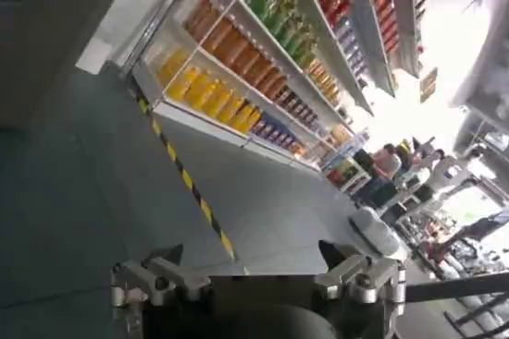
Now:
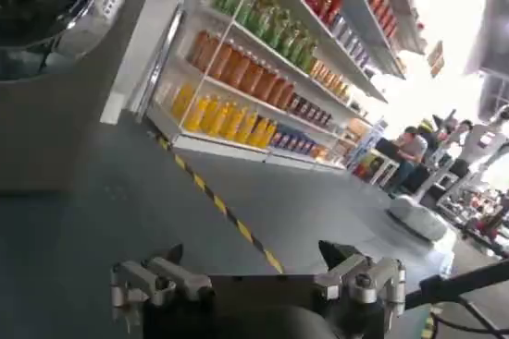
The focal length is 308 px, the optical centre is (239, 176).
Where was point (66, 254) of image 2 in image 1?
[11, 196]
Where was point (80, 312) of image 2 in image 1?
[14, 258]
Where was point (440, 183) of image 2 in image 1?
[403, 203]
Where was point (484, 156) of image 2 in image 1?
[448, 186]
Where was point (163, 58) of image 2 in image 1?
[160, 17]
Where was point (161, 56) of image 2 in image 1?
[158, 14]
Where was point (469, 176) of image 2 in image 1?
[431, 202]
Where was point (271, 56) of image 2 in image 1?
[270, 43]
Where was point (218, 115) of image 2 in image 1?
[205, 90]
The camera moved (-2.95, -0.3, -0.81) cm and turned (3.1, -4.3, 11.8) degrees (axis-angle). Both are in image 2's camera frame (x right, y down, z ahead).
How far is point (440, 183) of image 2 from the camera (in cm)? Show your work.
Match in image 1: (403, 203)
Lens distortion: small
With the camera's turn undone = (403, 203) rotated by (-3.1, 4.3, -11.8) degrees = (438, 183)
Disparity in x = 438 - 440 = -2 px, too small to triangulate
Depth ≈ 345.8 cm
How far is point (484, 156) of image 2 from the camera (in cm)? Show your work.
Match in image 1: (448, 186)
Lens distortion: small
With the camera's turn undone = (448, 186) rotated by (-3.1, 4.3, -11.8) degrees = (483, 156)
Disparity in x = 483 - 484 = -1 px, too small to triangulate
Depth ≈ 291.9 cm
